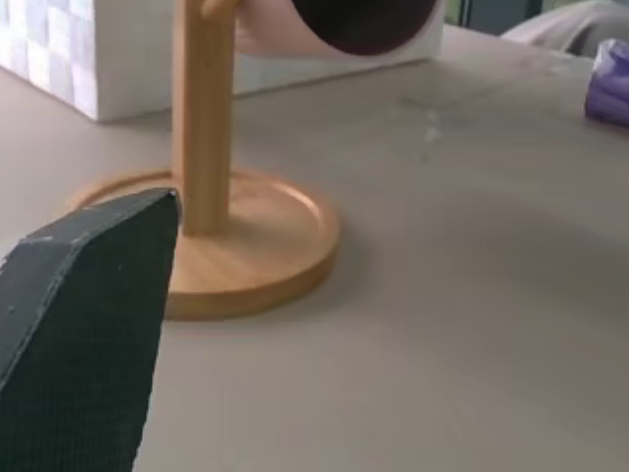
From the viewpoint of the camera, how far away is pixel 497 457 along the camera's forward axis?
263 millimetres

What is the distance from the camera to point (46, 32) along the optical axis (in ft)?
1.77

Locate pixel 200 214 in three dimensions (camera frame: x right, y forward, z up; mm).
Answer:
(-52, 365, 11)

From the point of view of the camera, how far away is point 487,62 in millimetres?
735

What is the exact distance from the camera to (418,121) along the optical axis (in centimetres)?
56.2

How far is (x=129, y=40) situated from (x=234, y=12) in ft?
0.68

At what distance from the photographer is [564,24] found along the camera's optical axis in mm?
956

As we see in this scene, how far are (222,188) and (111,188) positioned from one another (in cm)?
7.0

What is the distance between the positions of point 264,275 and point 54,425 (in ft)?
0.88

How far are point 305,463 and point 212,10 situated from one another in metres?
0.17

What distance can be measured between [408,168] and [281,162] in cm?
7.8

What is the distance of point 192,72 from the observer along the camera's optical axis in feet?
1.08

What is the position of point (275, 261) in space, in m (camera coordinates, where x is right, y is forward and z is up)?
(-0.016, 0.349, -0.011)

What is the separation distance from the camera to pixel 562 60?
76.6 centimetres

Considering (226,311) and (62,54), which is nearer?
(226,311)

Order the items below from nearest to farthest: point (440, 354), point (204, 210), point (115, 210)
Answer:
point (115, 210) → point (440, 354) → point (204, 210)

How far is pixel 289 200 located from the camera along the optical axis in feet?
1.33

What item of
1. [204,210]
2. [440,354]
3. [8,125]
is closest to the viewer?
[440,354]

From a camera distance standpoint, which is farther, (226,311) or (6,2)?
(6,2)

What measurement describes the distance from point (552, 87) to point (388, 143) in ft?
0.76

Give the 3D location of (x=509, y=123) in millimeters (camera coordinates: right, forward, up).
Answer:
(147, 576, 85)

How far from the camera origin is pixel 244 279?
33.3cm
